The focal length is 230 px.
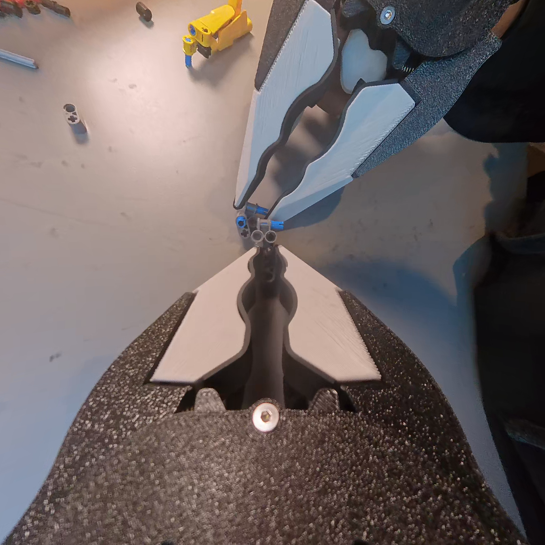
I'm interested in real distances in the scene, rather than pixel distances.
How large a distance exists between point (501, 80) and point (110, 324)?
1.117 ft

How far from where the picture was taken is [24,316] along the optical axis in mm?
121

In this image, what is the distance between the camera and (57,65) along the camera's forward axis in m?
0.155

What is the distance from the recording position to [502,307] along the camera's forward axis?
0.552ft

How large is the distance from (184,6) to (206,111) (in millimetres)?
102

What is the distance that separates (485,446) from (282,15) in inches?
11.37

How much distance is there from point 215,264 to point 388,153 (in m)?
0.117

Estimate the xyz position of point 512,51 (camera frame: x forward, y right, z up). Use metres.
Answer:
(0.169, 0.178, 0.163)

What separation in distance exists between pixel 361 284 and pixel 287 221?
7.2cm

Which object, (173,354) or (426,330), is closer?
(173,354)

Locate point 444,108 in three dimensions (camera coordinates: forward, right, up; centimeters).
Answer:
(10.7, 8.0, 7.7)

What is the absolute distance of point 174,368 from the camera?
2.62 inches

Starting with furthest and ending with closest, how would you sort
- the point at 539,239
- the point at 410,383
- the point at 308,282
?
1. the point at 539,239
2. the point at 308,282
3. the point at 410,383

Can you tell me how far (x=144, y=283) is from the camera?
5.43 inches

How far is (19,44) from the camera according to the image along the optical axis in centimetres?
15.2

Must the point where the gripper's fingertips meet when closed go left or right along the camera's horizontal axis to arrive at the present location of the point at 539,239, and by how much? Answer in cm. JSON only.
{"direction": "right", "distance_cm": 17.5}

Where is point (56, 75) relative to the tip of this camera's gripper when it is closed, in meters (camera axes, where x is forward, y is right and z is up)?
(0.000, -0.145, 0.117)

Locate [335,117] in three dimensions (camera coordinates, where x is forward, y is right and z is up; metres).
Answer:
(0.200, 0.055, 0.135)

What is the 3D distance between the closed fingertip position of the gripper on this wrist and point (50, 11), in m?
0.233

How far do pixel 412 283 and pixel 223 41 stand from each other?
0.240 metres

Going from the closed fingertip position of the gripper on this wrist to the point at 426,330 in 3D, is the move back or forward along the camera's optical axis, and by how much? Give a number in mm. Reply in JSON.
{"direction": "forward", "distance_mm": 20}

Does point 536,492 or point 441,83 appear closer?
point 441,83

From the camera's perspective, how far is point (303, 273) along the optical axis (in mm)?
109

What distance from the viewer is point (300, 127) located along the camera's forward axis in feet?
0.619

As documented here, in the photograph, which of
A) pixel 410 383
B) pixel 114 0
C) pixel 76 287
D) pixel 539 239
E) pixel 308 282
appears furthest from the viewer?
pixel 114 0

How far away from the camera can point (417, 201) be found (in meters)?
0.199

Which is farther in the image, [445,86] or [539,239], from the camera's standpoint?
[539,239]
